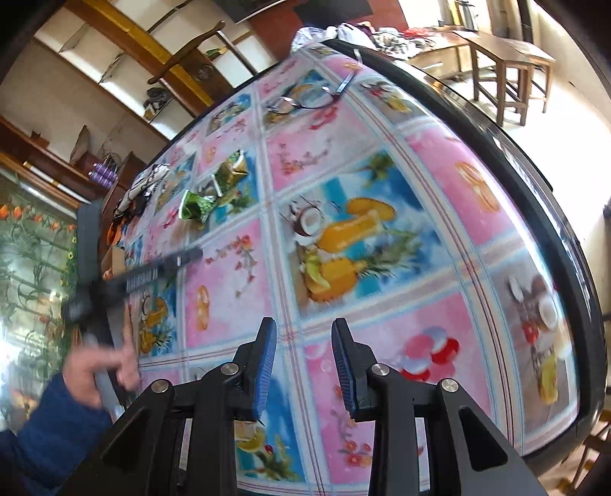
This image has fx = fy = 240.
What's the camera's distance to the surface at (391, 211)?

about 18.0 cm

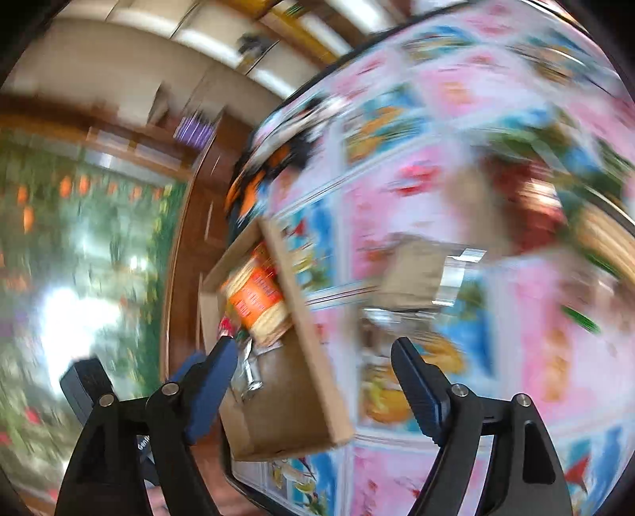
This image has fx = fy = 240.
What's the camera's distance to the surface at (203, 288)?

about 41.0 cm

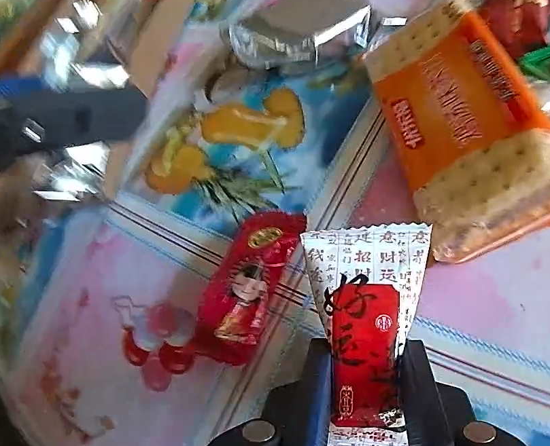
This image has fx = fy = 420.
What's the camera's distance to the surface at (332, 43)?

about 20.3 cm

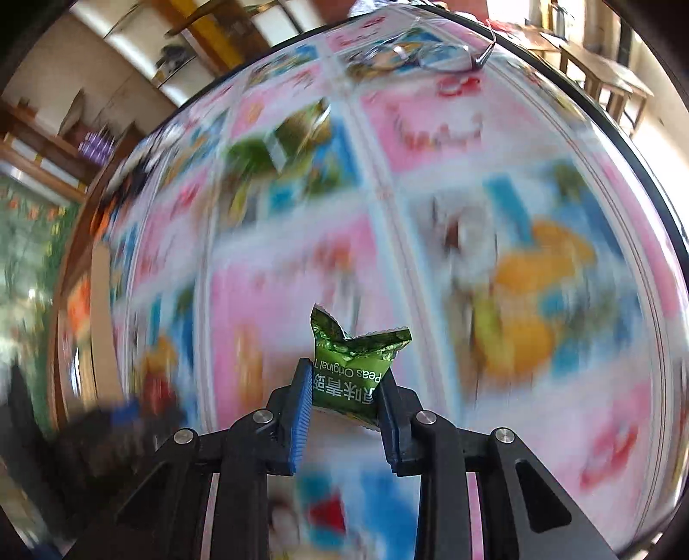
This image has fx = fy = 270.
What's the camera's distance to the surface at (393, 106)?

about 18.2 cm

